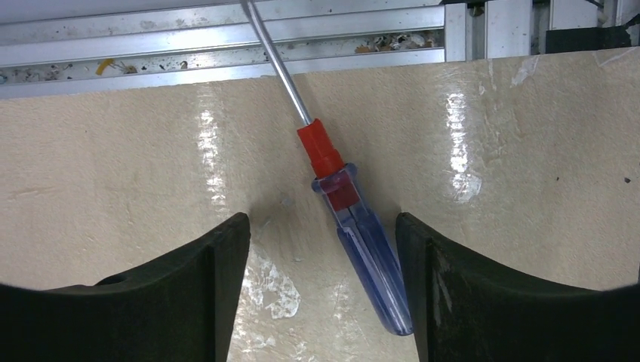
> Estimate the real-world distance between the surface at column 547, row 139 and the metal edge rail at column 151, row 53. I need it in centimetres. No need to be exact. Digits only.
19
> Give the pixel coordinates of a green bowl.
Not in view
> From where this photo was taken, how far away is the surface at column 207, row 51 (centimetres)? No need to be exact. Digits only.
16
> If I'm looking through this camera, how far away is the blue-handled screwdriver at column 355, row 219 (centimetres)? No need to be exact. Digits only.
14
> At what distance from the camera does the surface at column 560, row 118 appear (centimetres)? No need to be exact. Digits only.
14
